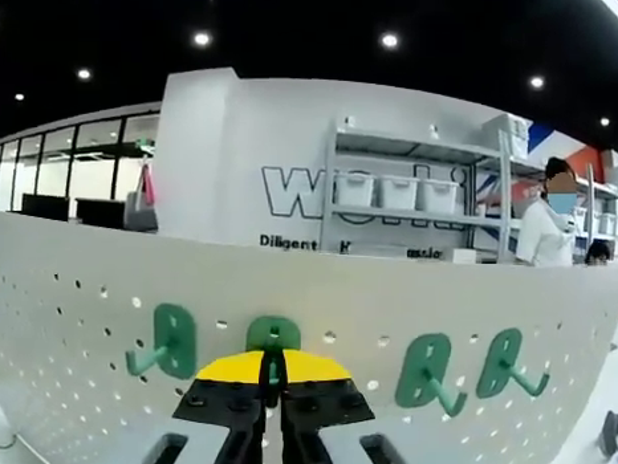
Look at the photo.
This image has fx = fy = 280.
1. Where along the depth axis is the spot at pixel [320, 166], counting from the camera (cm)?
253
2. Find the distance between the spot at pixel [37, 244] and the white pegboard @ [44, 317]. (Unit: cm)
6
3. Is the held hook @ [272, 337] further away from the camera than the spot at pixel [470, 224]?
Nope.
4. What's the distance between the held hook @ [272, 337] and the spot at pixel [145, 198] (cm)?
259
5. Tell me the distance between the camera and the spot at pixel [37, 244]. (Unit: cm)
13
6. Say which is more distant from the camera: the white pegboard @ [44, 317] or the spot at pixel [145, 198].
spot at pixel [145, 198]
